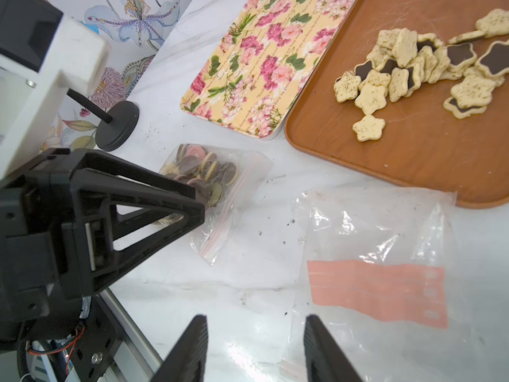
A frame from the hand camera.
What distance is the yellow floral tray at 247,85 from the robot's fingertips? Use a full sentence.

The yellow floral tray at 247,85 lies roughly 0.36 m from the fingertips.

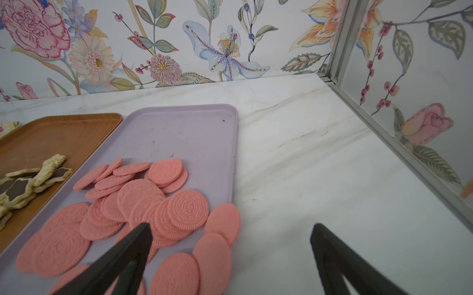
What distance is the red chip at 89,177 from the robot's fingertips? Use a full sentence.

The red chip at 89,177 lies roughly 0.22 m from the fingertips.

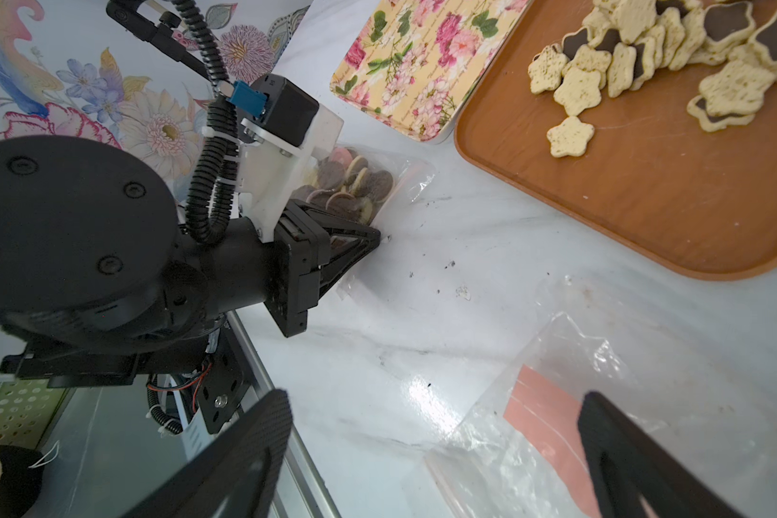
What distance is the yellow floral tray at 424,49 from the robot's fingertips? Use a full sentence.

The yellow floral tray at 424,49 lies roughly 0.35 m from the fingertips.

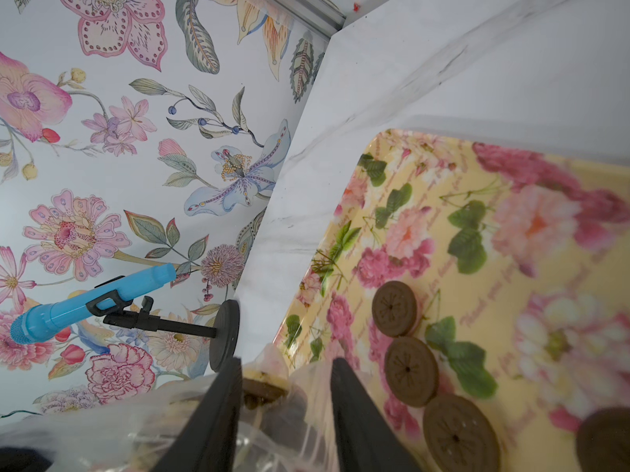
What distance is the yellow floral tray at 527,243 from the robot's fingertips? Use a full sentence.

The yellow floral tray lies roughly 0.11 m from the fingertips.

